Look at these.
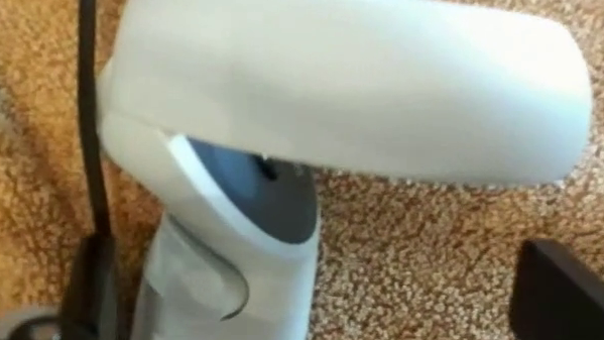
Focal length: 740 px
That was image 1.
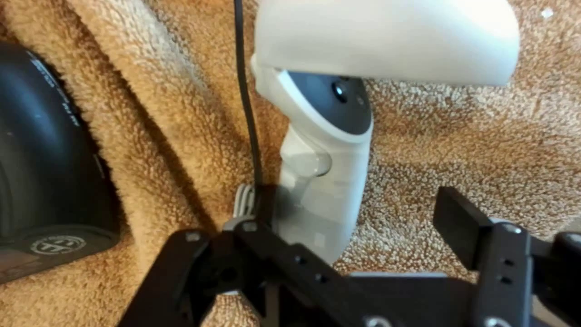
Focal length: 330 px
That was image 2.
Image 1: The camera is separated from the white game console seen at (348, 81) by 0.12 m.
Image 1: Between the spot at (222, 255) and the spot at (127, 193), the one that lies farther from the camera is the spot at (127, 193).
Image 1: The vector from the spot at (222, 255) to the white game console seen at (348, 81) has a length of 0.05 m.
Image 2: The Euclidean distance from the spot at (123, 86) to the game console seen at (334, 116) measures 0.09 m.
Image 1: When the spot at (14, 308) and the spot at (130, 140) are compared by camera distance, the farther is the spot at (14, 308).
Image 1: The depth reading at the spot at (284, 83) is 0.12 m.
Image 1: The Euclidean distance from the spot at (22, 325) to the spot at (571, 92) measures 0.10 m.
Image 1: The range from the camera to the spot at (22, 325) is 0.11 m.
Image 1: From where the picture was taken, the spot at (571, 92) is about 0.13 m away.
